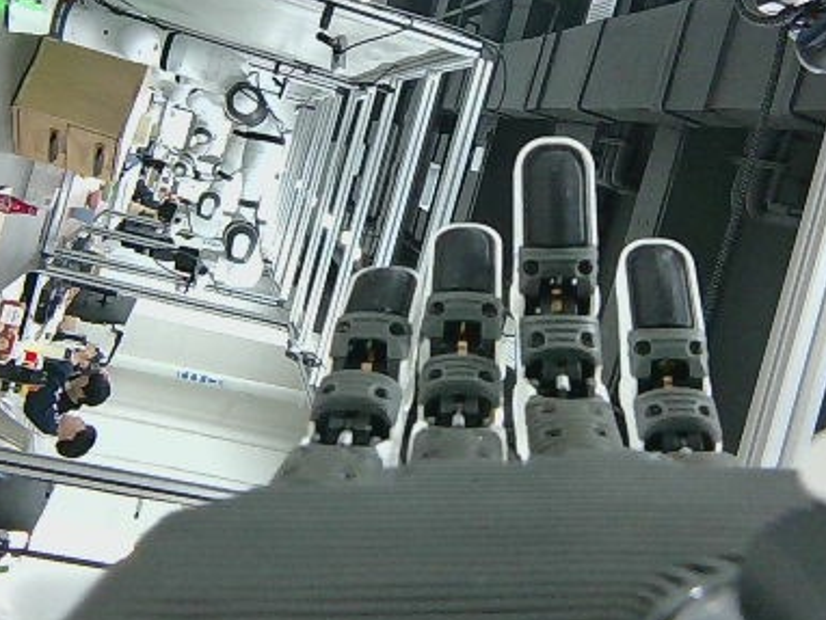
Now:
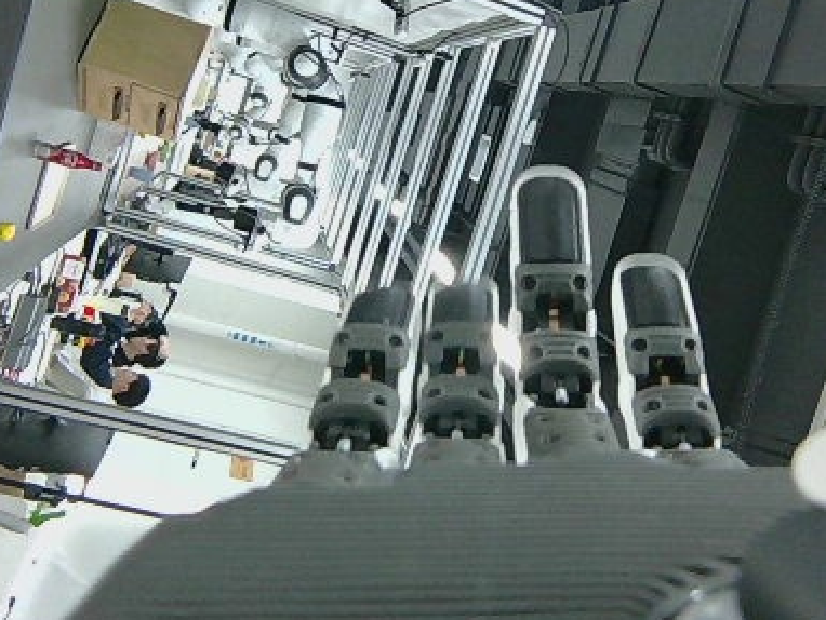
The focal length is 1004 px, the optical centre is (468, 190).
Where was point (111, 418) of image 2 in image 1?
[51, 470]
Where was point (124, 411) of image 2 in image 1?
[65, 462]
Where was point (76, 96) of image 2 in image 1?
[11, 139]
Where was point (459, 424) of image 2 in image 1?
moved
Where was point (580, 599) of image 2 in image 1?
on the gripper
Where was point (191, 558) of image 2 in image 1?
on the gripper
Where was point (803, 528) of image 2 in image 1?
on the gripper
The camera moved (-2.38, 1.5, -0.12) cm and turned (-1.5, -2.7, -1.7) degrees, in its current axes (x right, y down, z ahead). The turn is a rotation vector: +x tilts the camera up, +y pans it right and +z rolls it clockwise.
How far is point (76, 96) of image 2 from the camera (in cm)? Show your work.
In image 1: (11, 139)
Lens distortion: small
Corrected for the turn = (11, 139) rotated by (1.5, 2.7, 1.7) degrees = (68, 101)
Disparity in x = 68 - 76 = -8 px, too small to triangulate
Estimated depth ≈ 288.7 cm
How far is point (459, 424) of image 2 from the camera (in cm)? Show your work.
In image 1: it moved, so can't triangulate
Estimated depth ≈ 22.5 cm
